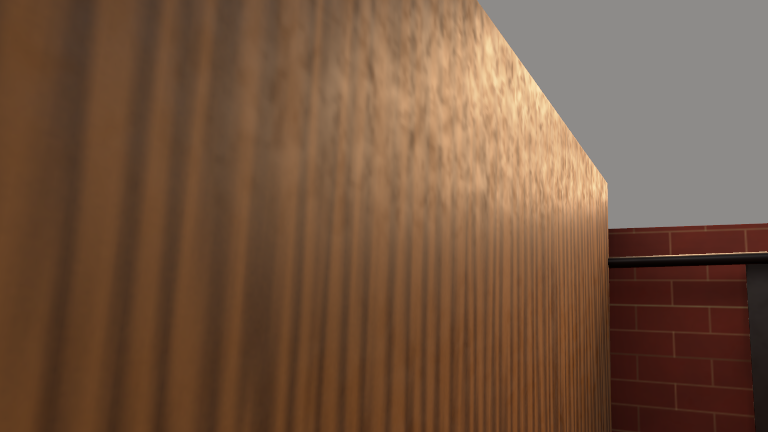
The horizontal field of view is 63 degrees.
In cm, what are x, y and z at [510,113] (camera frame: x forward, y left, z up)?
(126.8, -25.7, 20.8)

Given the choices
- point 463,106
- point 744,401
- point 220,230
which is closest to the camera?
point 220,230

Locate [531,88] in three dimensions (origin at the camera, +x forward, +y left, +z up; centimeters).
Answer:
(142.2, -33.6, 29.1)

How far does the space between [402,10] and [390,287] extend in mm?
375

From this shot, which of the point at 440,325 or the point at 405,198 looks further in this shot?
the point at 440,325

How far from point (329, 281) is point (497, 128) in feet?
2.10

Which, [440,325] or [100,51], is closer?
[100,51]

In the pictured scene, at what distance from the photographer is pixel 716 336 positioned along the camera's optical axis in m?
2.16

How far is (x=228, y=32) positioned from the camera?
1.773 feet

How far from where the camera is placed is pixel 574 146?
1.82 m

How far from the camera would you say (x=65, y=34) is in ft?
1.33

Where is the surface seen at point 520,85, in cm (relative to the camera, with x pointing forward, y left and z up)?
(134.3, -29.4, 28.1)

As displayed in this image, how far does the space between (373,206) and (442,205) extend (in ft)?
0.69

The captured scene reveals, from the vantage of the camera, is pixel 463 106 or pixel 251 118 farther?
pixel 463 106

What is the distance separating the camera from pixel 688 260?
6.950 feet

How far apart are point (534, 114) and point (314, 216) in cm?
92.6

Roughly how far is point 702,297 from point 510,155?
134.8 cm

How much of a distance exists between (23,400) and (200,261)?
163 millimetres

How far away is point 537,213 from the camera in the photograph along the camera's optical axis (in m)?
1.42

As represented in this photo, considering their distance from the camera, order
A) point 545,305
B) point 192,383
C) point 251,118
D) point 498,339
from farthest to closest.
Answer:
point 545,305 > point 498,339 > point 251,118 > point 192,383

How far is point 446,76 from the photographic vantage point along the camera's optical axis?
0.97 metres

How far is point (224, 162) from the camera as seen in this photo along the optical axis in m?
0.53

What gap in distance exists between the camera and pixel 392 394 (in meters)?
0.77
